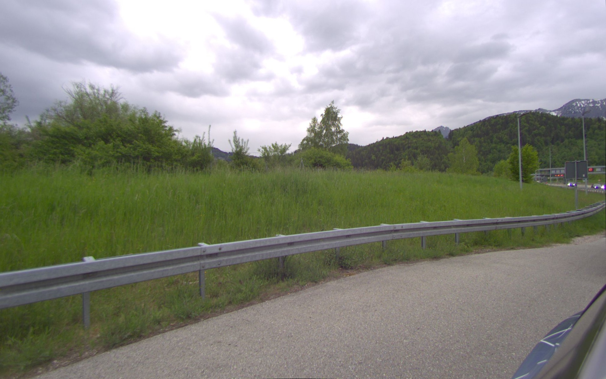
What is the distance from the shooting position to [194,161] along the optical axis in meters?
14.7

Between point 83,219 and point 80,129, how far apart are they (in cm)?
820

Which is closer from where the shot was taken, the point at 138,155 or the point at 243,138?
the point at 138,155

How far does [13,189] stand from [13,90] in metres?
9.46

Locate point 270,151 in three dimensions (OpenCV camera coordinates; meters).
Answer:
(-1.65, -1.97, 18.54)

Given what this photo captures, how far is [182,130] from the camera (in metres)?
17.1

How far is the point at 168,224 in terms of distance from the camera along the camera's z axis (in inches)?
251

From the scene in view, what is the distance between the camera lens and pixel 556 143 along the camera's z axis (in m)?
77.9

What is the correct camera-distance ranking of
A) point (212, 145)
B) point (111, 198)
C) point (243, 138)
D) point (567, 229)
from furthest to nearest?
point (212, 145), point (243, 138), point (567, 229), point (111, 198)

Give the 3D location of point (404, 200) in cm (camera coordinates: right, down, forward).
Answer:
(365, 50, 1081)

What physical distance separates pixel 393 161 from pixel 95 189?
3868 centimetres

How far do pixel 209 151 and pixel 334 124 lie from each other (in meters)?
31.1

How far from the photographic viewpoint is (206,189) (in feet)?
26.2

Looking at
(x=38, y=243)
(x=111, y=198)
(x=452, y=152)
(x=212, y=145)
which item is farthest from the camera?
(x=452, y=152)

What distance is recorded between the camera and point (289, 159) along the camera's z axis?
771 inches

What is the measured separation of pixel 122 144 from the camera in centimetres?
1243

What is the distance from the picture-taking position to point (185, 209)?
23.8ft

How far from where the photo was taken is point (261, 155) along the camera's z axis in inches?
711

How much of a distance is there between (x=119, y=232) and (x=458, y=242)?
7.71m

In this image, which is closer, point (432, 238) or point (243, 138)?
point (432, 238)

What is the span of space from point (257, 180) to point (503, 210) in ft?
36.5

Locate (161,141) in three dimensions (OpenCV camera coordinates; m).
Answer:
(-5.51, -1.73, 12.58)

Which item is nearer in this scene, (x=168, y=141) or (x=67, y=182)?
(x=67, y=182)
